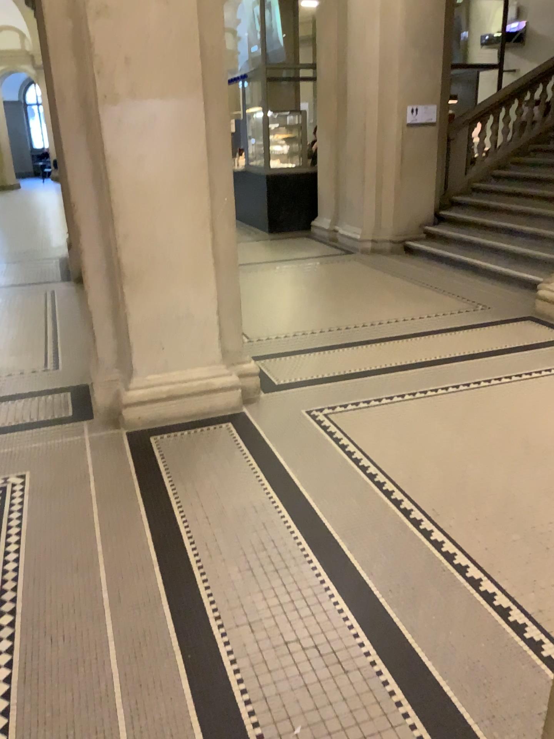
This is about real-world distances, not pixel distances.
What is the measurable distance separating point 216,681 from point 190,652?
15 cm

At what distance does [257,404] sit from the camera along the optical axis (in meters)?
3.78

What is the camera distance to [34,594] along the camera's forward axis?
2.26 metres

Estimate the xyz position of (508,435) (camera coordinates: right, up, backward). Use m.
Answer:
(1.23, -0.39, -3.27)

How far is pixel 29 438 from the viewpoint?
135 inches

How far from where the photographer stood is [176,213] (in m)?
3.32

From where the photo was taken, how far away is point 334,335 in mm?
4746

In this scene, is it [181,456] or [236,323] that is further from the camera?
[236,323]

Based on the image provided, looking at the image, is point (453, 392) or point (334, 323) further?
point (334, 323)

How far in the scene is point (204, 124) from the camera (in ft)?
10.6

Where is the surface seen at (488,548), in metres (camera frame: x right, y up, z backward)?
(0.82, -0.73, -2.40)

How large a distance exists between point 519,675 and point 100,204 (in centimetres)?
284

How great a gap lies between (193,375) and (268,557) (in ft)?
4.84

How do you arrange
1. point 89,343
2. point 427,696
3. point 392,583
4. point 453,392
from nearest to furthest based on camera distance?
point 427,696 → point 392,583 → point 453,392 → point 89,343

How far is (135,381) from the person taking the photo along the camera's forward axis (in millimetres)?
3572

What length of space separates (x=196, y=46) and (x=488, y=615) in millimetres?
2860

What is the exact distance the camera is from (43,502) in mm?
2826

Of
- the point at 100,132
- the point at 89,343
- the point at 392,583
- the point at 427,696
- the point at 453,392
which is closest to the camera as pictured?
the point at 427,696

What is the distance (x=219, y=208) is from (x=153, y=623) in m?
2.19

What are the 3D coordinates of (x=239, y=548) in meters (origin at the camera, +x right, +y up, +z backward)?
(-0.15, -0.75, -2.47)

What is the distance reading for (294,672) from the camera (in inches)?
74.8

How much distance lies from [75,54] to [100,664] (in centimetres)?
275

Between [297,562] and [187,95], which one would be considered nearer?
[297,562]
